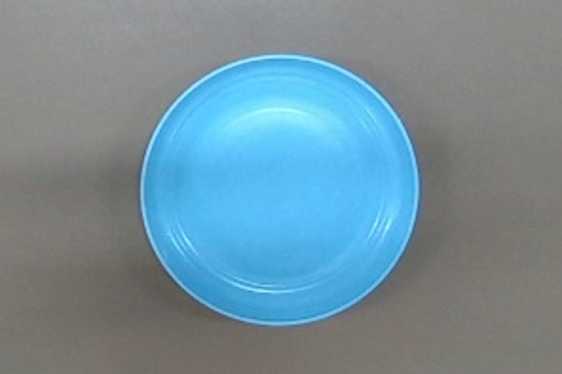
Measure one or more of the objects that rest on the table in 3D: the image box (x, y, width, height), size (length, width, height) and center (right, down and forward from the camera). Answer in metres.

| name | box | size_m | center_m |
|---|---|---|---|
| blue plate | [140, 55, 280, 270] | [0.192, 0.190, 0.022] | [-0.002, 0.003, 0.540] |

